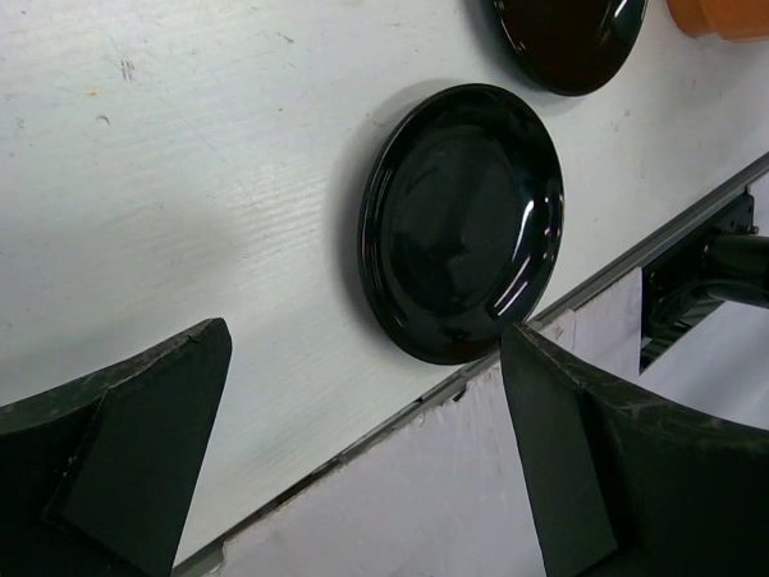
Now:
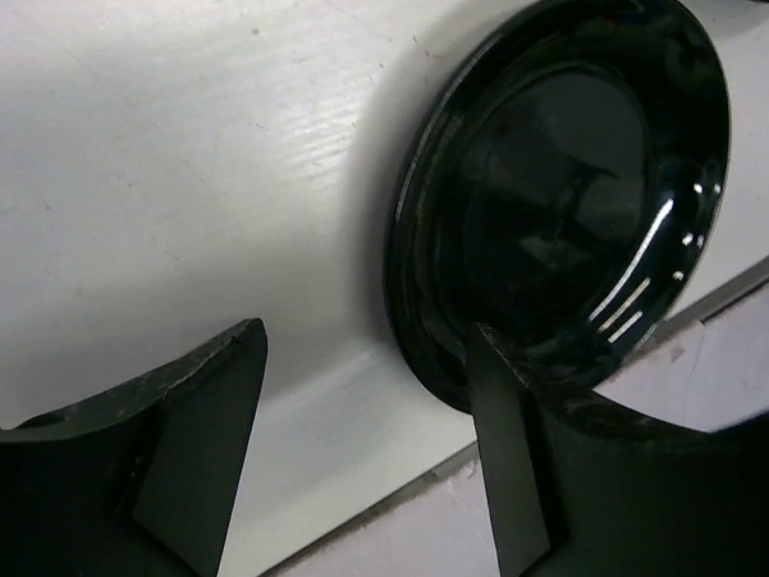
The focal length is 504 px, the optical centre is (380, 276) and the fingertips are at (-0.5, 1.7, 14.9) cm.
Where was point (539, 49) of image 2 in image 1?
[437, 121]
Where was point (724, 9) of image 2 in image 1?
[548, 100]
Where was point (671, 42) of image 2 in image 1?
[510, 115]
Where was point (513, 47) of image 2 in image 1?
[423, 119]
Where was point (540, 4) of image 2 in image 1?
[435, 96]
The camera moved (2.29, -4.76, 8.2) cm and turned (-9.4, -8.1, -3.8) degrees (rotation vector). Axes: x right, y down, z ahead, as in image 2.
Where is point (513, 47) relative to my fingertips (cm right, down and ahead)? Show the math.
Match in image 1: (423, 119)
Lens distortion: small
Without the rotation = (423, 119) rotated by (9.4, 8.1, 3.8) degrees = (516, 23)
Disparity in y = 23 - 47 = -24 px
Pixels from centre = 23 - 276 = -253 px
Depth = (focal length * move down - pixels from centre * move ahead) / disparity = (504 * (-4.76) - (-253) * 8.2) / (-24) = (-2399.04 - (-2074.6)) / (-24) = -324.44 / (-24) = 13.5 cm
Right of the camera = (x - centre x) * depth / focal length = (513 - 380) * 13.5 / 504 = 3.6 cm
Down from the camera = (y - centre y) * depth / focal length = (47 - 276) * 13.5 / 504 = -6.1 cm
From the fingertips = (right, down, depth) - fingertips = (3.6, -6.1, 13.5) - (-0.5, 1.7, 14.9) = (4.1, -7.8, -1.4) cm
Between the fingers? no
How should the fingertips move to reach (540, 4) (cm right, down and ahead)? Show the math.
Match in image 1: (435, 96)
Lens distortion: small
Without the rotation = (435, 96) rotated by (9.4, 8.1, 3.8) degrees = (532, -4)
Disparity in x = 532 - 540 = -8 px, too small to triangulate
Estimated depth ~ 13.4 cm
Right of the camera = (x - centre x) * depth / focal length = (540 - 380) * 13.4 / 504 = 4.3 cm
Down from the camera = (y - centre y) * depth / focal length = (4 - 276) * 13.4 / 504 = -7.2 cm
From the fingertips = (right, down, depth) - fingertips = (4.3, -7.2, 13.4) - (-0.5, 1.7, 14.9) = (4.8, -8.9, -1.5) cm
Between the fingers? no
